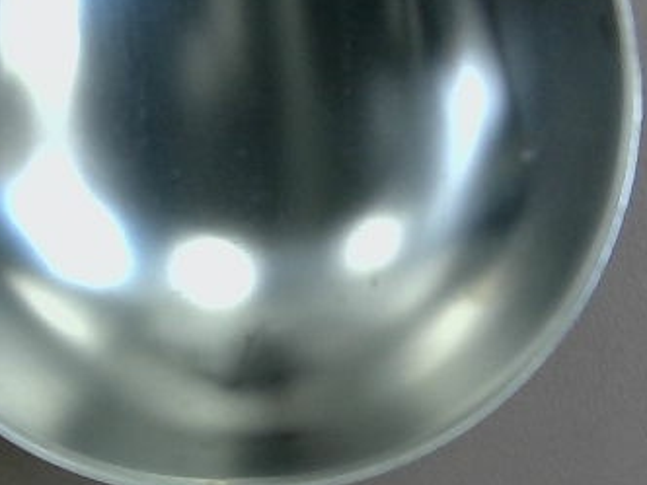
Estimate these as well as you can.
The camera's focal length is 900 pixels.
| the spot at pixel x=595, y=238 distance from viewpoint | 11.8 cm. |
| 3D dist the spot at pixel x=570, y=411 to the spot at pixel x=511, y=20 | 7.2 cm. |
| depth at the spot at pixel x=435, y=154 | 12.6 cm. |
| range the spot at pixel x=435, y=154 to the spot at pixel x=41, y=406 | 6.2 cm. |
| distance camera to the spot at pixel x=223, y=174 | 12.8 cm. |
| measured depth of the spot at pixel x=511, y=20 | 12.5 cm. |
